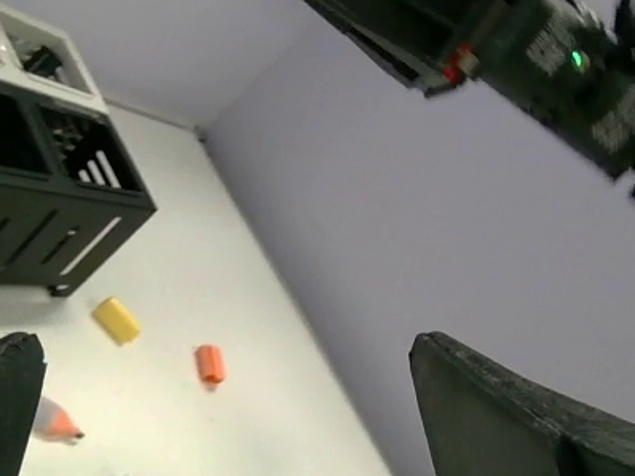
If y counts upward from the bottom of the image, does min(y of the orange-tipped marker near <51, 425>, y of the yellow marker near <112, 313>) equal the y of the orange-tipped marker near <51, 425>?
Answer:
yes
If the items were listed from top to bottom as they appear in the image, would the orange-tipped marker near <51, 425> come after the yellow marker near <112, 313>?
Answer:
yes
